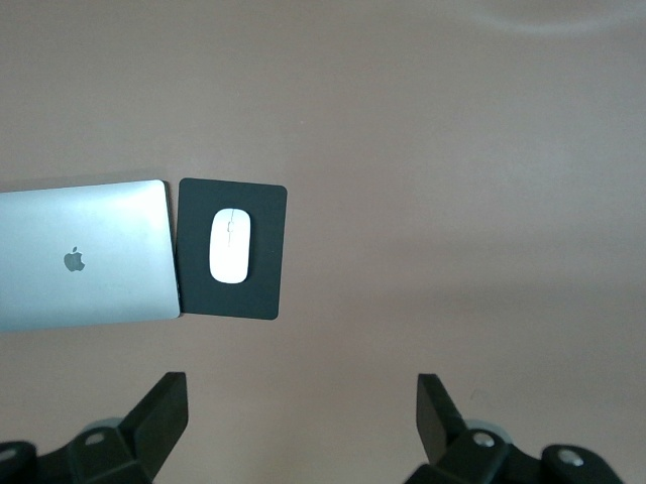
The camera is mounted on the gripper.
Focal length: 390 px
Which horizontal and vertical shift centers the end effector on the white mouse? 0.130 metres left, then 0.061 metres up
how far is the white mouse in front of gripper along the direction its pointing 0.426 metres
